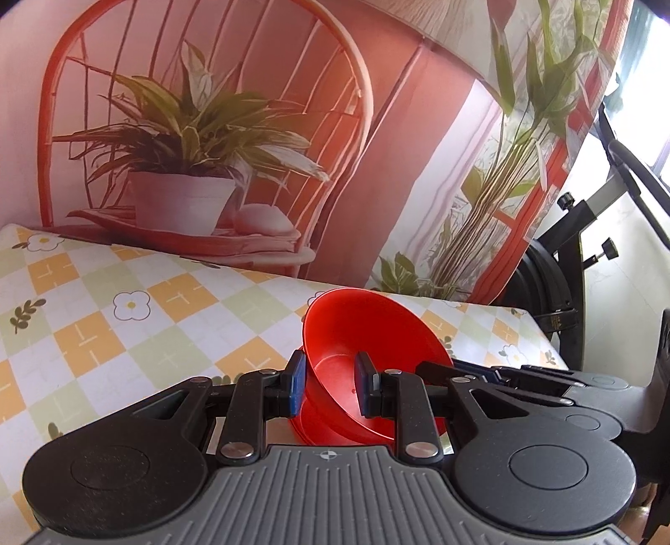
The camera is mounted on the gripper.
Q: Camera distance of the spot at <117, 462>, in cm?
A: I'd say 4.7 cm.
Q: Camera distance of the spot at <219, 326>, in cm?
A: I'd say 29.6 cm.
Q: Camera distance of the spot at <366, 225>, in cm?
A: I'd say 50.6 cm.
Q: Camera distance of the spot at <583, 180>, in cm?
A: I'd say 75.1 cm.
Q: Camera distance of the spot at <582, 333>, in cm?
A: I'd say 60.6 cm.
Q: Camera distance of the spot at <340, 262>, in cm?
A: I'd say 54.5 cm.
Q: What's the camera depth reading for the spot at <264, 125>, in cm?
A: 33.4 cm.
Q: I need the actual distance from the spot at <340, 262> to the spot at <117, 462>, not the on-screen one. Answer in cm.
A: It's about 50.8 cm.
